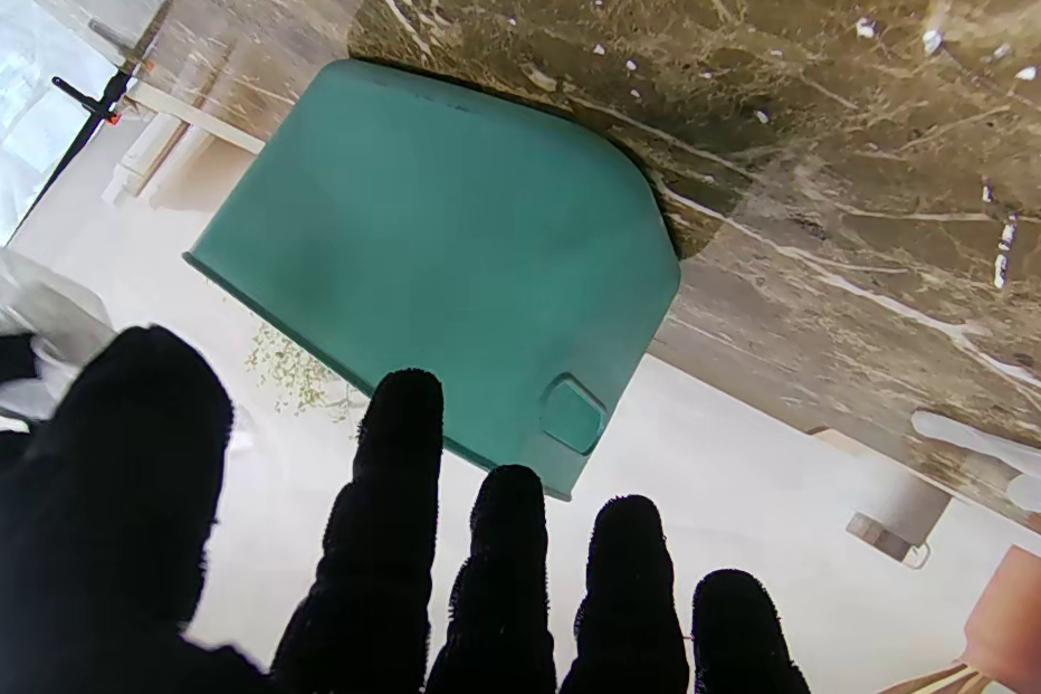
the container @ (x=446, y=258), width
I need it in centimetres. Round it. 14 centimetres, roughly.
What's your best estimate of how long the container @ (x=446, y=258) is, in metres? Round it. That's around 0.23 metres.
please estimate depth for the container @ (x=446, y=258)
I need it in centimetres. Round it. I'd estimate 26 centimetres.
